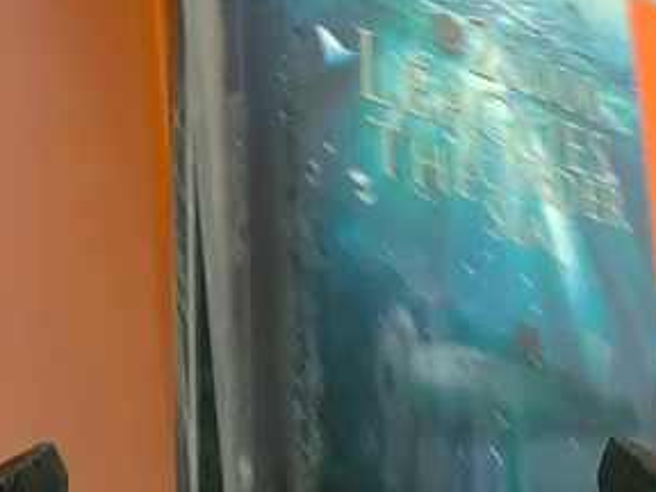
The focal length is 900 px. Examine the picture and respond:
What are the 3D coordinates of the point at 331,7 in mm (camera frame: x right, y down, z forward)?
(1, -57, 223)

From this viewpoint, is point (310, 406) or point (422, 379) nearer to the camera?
point (310, 406)

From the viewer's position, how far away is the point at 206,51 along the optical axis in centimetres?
24.5

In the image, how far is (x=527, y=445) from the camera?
0.23 m

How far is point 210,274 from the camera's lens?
22.8 centimetres

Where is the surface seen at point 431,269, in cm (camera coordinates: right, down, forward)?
(2.5, 0.6, 22.1)

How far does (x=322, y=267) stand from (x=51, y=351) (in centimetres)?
15.5

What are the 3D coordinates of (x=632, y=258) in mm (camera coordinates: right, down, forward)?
(95, 4, 280)

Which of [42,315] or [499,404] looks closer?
[499,404]

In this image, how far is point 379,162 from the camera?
0.22m

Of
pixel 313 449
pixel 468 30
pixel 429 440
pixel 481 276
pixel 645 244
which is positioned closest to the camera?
pixel 313 449

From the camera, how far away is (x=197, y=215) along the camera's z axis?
24.0 cm

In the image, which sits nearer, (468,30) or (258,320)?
(258,320)

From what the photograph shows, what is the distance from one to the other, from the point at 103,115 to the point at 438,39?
114mm

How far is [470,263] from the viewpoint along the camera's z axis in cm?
23.0

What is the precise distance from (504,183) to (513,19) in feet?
0.18

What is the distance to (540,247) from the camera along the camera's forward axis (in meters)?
0.25

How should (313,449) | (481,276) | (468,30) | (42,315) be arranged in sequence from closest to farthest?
(313,449) < (481,276) < (468,30) < (42,315)

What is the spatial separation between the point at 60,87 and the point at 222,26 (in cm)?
11.9

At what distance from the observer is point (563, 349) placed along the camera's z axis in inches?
9.67

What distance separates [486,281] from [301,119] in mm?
65

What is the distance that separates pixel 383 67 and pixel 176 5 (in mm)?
77

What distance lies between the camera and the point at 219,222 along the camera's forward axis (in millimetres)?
220
